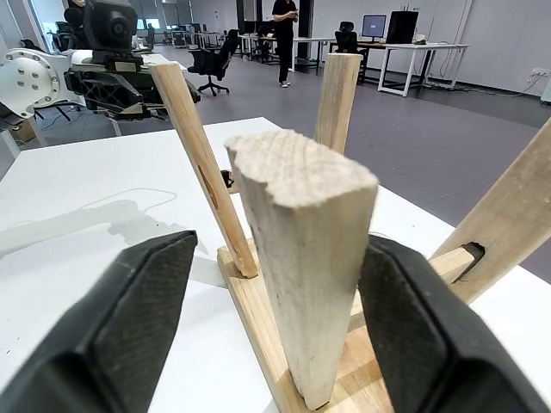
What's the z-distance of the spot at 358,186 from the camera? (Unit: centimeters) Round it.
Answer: 6
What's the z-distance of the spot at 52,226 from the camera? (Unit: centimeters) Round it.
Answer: 39
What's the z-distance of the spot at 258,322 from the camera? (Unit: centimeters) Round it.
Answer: 23
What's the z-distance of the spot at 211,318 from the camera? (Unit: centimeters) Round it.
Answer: 26
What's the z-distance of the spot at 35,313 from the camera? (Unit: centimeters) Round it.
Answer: 27
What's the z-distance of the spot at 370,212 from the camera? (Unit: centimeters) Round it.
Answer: 7
